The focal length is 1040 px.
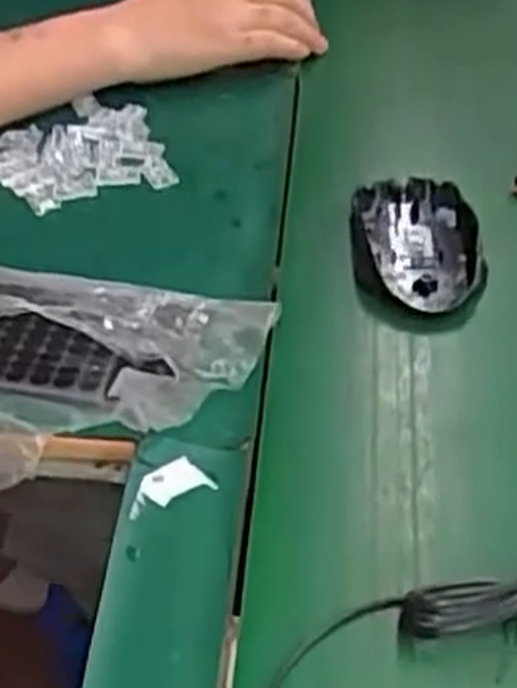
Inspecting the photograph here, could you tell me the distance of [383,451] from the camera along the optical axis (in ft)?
1.568

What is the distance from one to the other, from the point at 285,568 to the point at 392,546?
0.047 meters

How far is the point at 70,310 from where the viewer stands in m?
0.512

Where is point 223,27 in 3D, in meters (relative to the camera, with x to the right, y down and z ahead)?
(-0.024, -0.202, 0.692)

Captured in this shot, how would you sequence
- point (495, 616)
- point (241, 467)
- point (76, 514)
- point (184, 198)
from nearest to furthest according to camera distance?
point (495, 616)
point (241, 467)
point (76, 514)
point (184, 198)

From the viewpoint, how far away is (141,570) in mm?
414

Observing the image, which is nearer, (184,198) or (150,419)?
(150,419)

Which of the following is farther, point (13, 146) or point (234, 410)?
point (13, 146)

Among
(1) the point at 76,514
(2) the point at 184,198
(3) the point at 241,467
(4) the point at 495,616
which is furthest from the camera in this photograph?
(2) the point at 184,198

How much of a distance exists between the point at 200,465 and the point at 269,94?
327mm

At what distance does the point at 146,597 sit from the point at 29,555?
212 mm

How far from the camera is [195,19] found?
27.22 inches

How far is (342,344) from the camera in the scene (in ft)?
1.791

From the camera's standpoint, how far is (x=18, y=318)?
20.30 inches

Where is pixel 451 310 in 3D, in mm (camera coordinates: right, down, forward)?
(97, -16, 546)

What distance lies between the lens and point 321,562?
43.7 centimetres

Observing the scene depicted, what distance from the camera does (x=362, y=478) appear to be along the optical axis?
46.6 centimetres

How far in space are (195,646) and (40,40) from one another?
446 millimetres

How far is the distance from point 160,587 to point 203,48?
0.413 meters

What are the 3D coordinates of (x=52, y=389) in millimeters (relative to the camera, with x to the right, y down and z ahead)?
(-98, 22, 490)

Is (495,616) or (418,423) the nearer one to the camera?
(495,616)

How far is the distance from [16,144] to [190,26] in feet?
0.449

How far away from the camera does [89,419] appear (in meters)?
0.474
